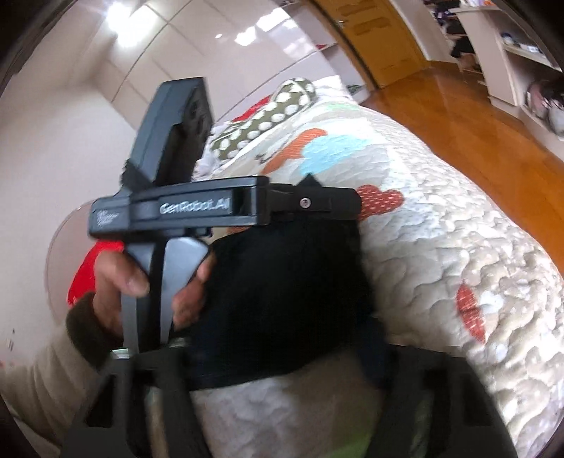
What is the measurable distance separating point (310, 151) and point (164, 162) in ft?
0.68

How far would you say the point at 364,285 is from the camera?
0.12 meters

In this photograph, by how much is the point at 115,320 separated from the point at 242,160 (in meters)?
0.54

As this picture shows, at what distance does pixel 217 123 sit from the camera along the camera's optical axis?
192.2 centimetres

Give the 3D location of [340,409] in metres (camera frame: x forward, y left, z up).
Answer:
(0.076, -0.025, -0.077)

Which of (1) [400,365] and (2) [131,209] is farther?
(2) [131,209]

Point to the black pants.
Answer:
(282,291)

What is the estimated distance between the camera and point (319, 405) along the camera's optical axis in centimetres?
8.3

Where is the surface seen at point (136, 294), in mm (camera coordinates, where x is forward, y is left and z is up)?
(113, 97, -33)

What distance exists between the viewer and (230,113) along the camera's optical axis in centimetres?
185.1

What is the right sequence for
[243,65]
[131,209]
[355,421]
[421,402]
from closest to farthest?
1. [421,402]
2. [355,421]
3. [131,209]
4. [243,65]

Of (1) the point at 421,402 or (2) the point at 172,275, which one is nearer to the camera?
(1) the point at 421,402

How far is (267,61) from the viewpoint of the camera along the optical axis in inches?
57.76

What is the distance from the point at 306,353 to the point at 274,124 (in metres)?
0.65

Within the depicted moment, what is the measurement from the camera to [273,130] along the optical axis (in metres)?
0.59

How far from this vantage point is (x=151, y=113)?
96 mm

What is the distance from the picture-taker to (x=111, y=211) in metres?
0.09

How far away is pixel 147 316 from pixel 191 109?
5.56 inches
